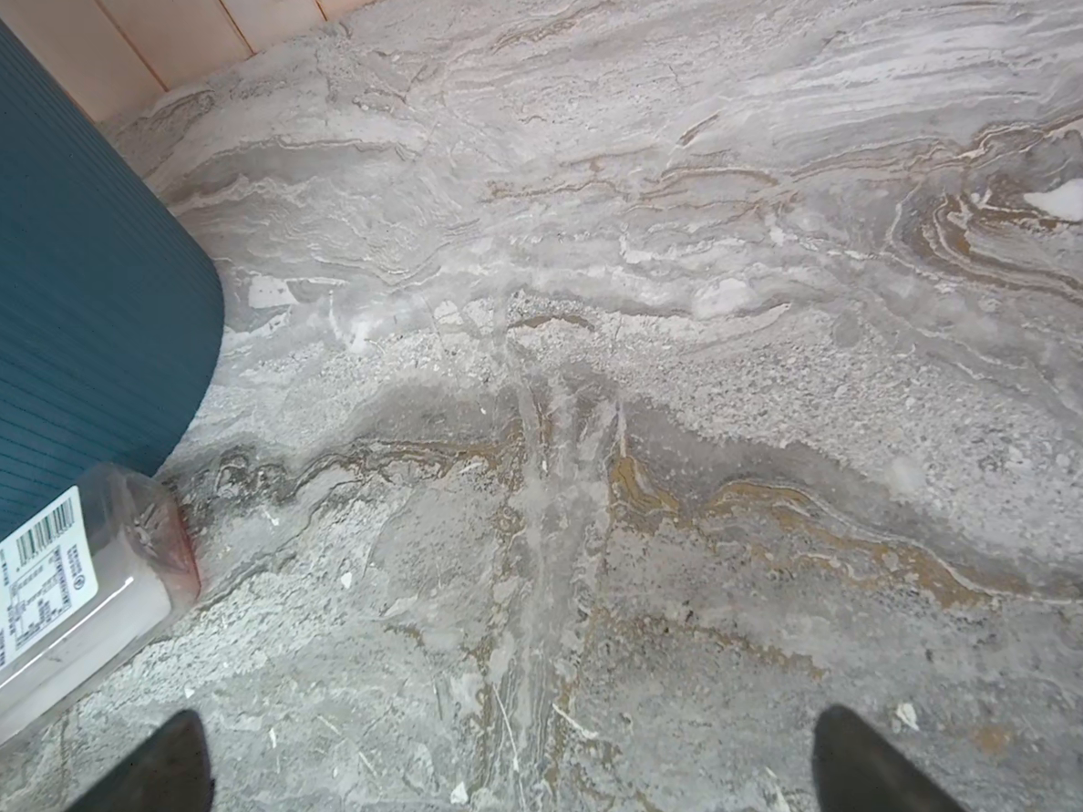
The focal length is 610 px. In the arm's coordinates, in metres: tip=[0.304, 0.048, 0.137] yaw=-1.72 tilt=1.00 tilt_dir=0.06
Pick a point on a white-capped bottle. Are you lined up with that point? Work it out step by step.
White-capped bottle: at (67, 596)
Where the gripper would land if lowered straight down: (616, 747)
Offset right in the image ≈ -0.197 m
Offset up in the image ≈ 0.048 m
Image right, in the arm's axes = (cos(yaw), sin(yaw)) = (cos(-1.72), sin(-1.72)) = (-0.149, -0.989)
Image up, in the arm's axes = (-sin(yaw), cos(yaw)) = (0.989, -0.149)
Move = offset right * image right + offset up * image up = -0.197 * (-0.149, -0.989) + 0.048 * (0.989, -0.149) = (0.077, 0.188) m
Target = tip + move = (0.304, 0.048) + (0.077, 0.188) = (0.381, 0.236) m
Length of the move = sqrt(0.077^2 + 0.188^2) = 0.203 m
Lined up (within 0.02 m)? 0.203 >= 0.02, so no
